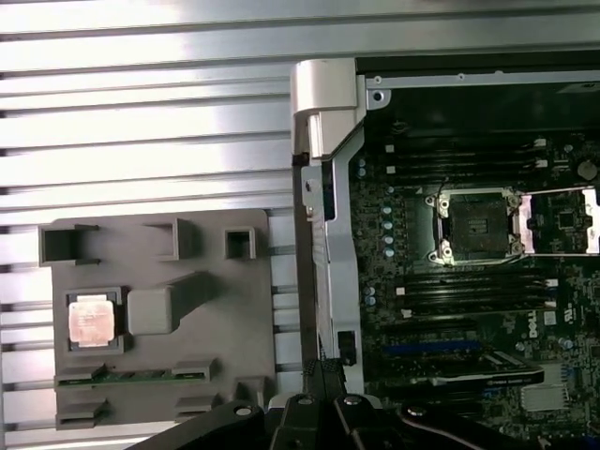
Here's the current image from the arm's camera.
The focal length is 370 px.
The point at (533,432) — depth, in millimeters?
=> Around 364 millimeters.
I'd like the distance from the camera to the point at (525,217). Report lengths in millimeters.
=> The camera is 357 millimeters from the point at (525,217).
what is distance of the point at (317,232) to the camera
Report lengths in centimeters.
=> Approximately 30.2 centimeters.
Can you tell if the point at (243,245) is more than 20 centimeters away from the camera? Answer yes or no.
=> Yes
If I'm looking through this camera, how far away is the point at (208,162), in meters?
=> The depth is 0.381 meters.
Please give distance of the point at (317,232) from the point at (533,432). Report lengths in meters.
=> Best guess: 0.301 meters.
